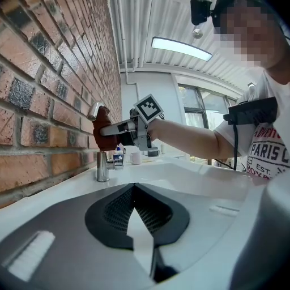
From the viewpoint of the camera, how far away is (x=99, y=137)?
0.723ft

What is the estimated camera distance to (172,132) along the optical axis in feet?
0.79

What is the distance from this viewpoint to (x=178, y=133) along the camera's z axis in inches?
9.36

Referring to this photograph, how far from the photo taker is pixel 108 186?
215mm

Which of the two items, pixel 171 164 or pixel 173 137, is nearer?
pixel 173 137

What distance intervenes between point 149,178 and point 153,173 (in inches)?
1.43

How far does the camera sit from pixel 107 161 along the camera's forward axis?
0.845 ft

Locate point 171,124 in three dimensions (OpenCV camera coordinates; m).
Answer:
(0.077, -0.059, 0.243)

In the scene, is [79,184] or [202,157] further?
[202,157]

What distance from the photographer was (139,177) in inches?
17.55

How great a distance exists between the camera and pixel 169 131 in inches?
9.54

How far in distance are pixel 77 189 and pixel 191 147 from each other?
0.32 meters

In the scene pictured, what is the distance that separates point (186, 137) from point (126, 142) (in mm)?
181

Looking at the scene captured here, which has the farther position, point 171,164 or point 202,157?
point 171,164

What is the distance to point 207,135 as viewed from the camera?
21.3cm

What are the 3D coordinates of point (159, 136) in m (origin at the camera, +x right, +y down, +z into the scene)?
(0.042, -0.025, 0.259)

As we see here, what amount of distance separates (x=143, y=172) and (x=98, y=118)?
1.197 feet
